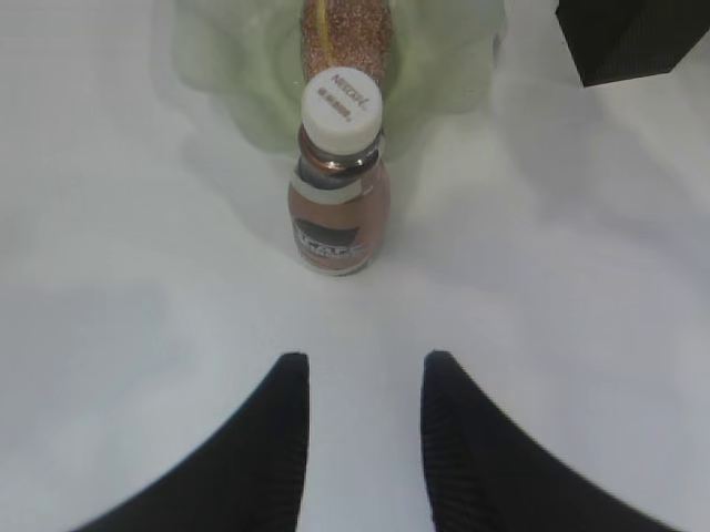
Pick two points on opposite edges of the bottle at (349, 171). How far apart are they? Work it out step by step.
True size ≈ 4.3 cm
Edges: (296, 171), (385, 171)
Size in pixels = 385 - 296 = 89 px
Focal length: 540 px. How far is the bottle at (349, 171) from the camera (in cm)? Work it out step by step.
Distance = focal length * true size / size in pixels = 540 * 4.3 / 89 = 26.1 cm
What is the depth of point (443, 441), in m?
0.096
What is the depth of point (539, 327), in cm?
35.8
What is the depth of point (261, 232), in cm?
37.2
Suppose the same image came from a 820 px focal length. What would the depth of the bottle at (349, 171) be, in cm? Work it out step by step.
Distance = focal length * true size / size in pixels = 820 * 4.3 / 89 = 39.6 cm
